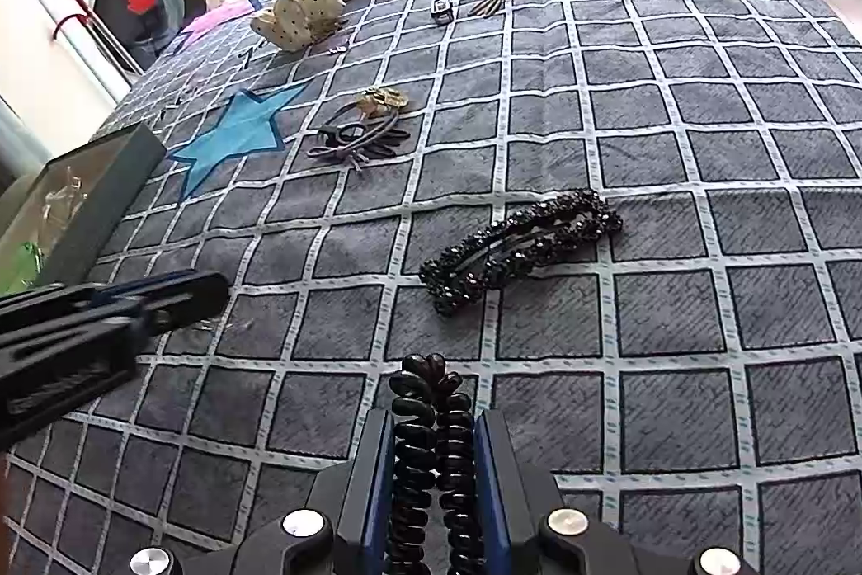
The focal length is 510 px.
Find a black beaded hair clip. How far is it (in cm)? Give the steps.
Location: (519, 248)
Edges: (427, 290), (607, 204)
Span in pixels = sqrt((607 - 427)^2 + (290 - 204)^2) = 199 px
Real span ≈ 8.0 cm
Distance = focal length * real span / span in pixels = 510 * 8.0 / 199 = 20.5 cm
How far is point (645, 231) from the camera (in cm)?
18.3
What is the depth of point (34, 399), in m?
0.098
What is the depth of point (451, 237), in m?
0.211
